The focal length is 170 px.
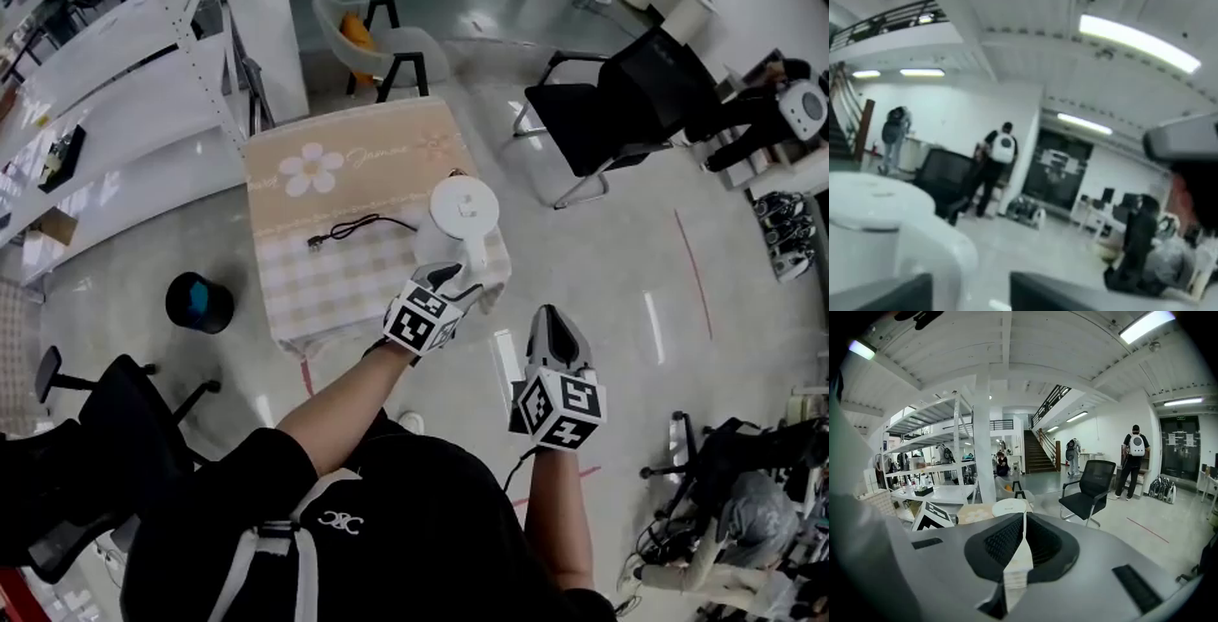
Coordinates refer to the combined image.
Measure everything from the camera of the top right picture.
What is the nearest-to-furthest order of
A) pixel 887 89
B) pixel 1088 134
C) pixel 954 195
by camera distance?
pixel 954 195 < pixel 887 89 < pixel 1088 134

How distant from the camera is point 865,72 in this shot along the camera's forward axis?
10.721 ft

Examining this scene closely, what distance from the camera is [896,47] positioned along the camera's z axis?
8.362ft

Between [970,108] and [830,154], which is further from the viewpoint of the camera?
[970,108]

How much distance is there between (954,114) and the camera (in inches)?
141.39

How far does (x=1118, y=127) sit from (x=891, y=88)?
579.6cm

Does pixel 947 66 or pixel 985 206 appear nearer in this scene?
pixel 985 206

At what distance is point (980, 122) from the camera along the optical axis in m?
3.53

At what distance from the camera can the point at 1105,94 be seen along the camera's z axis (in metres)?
3.37

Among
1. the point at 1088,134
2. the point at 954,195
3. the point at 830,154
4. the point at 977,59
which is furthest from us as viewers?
the point at 1088,134

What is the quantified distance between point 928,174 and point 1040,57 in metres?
2.62

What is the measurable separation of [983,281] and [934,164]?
1.11 metres

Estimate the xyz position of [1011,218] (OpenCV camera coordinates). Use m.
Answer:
(-0.219, 1.241, 3.355)

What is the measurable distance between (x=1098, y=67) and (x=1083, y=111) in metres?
1.64

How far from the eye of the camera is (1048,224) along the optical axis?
4.03m

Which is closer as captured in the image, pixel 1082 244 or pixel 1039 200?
pixel 1082 244

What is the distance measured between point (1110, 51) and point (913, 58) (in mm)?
3774

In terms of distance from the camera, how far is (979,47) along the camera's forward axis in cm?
250.4

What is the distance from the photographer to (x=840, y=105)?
259.1 centimetres

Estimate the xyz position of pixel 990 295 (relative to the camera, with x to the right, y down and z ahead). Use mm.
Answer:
(-195, 1104, 1098)

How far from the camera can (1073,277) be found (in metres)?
1.90

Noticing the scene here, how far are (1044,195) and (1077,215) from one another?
123.7 cm

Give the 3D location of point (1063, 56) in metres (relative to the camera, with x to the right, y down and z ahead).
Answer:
(0.672, -1.530, 2.686)
